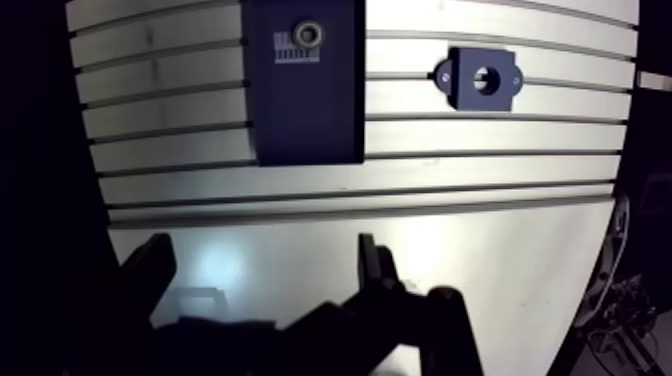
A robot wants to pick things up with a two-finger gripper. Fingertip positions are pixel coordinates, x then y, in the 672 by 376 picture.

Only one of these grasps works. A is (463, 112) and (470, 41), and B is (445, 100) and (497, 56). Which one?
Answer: A

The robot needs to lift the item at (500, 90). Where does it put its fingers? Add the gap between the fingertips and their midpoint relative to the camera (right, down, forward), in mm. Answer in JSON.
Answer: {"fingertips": [[470, 41], [473, 113]], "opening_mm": 90, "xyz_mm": [170, -146, 427]}

